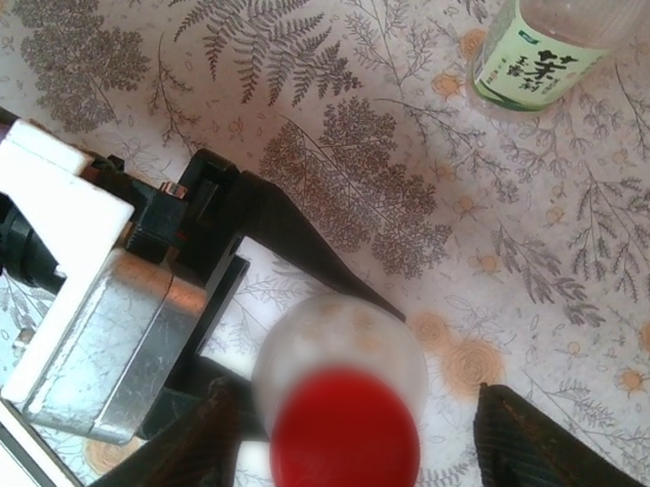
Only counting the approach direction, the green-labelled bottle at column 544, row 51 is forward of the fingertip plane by 0.194 metres.
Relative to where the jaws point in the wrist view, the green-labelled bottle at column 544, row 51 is 0.061 metres up.
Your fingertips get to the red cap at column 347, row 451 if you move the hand 0.002 metres to the left, 0.001 metres down and 0.010 metres back.
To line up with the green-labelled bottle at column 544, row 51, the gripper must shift right.
